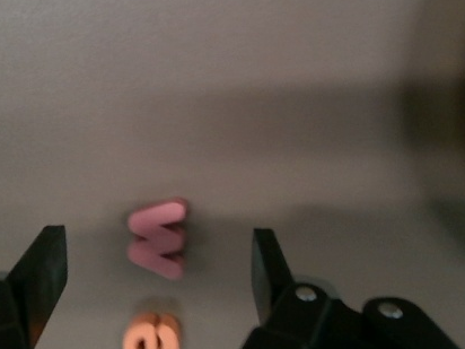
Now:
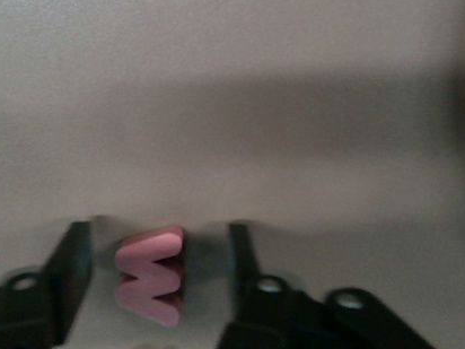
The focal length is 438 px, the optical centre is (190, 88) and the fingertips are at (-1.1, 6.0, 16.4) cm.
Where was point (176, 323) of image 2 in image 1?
[179, 277]
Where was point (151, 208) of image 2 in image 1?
[159, 183]
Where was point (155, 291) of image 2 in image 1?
[161, 250]
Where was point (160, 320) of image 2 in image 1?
[165, 274]
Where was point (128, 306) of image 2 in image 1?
[138, 262]
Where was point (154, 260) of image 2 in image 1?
[161, 224]
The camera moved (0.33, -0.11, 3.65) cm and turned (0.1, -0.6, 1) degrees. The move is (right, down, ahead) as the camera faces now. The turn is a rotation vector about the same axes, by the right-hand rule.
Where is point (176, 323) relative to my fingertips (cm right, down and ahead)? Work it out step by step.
Match in image 1: (179, 277)
Lens distortion: small
Without the rotation = (179, 277) rotated by (-0.1, 0.6, -1) degrees = (187, 278)
Parallax in y = 278 - 323 = -45 px
Pixels from centre = 278 - 88 = 190 px
Depth = (focal length * move down - pixels from centre * move ahead) / parallax = (438 * (-0.11) - 190 * 3.65) / (-45) = (-48.18 - 693.5) / (-45) = -741.68 / (-45) = 16.5 cm
Right of the camera = (x - centre x) * depth / focal length = (176 - 190) * 16.5 / 438 = -0.5 cm
Down from the camera = (y - centre y) * depth / focal length = (323 - 88) * 16.5 / 438 = 8.9 cm
From the fingertips = (right, down, depth) - fingertips = (-0.5, 8.9, 16.5) - (-1.1, 6.0, 16.4) = (0.6, 2.9, 0.1) cm
Between the fingers? no
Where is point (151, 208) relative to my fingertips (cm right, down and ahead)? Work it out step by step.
Match in image 1: (159, 183)
Lens distortion: small
Without the rotation = (159, 183) rotated by (-0.1, 0.6, -1) degrees = (165, 184)
Parallax in y = 184 - 208 = -24 px
Pixels from centre = 184 - 88 = 96 px
Depth = (focal length * move down - pixels from centre * move ahead) / parallax = (438 * (-0.11) - 96 * 3.65) / (-24) = (-48.18 - 350.4) / (-24) = -398.58 / (-24) = 16.6 cm
Right of the camera = (x - centre x) * depth / focal length = (151 - 190) * 16.6 / 438 = -1.5 cm
Down from the camera = (y - centre y) * depth / focal length = (208 - 88) * 16.6 / 438 = 4.5 cm
From the fingertips = (right, down, depth) - fingertips = (-1.5, 4.5, 16.6) - (-1.1, 6.0, 16.4) = (-0.4, -1.5, 0.2) cm
Between the fingers? maybe
